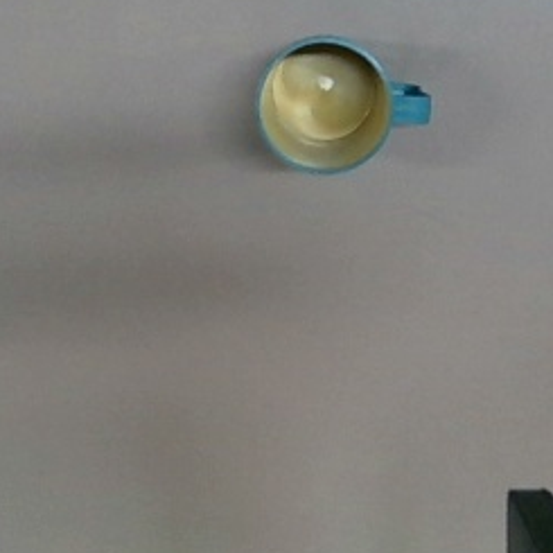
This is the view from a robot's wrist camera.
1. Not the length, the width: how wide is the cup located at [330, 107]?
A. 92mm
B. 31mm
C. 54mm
A
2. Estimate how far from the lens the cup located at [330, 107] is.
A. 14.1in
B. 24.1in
B
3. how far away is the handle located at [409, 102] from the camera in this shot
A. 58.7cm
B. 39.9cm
A
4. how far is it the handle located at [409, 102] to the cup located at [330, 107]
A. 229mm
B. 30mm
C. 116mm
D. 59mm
D
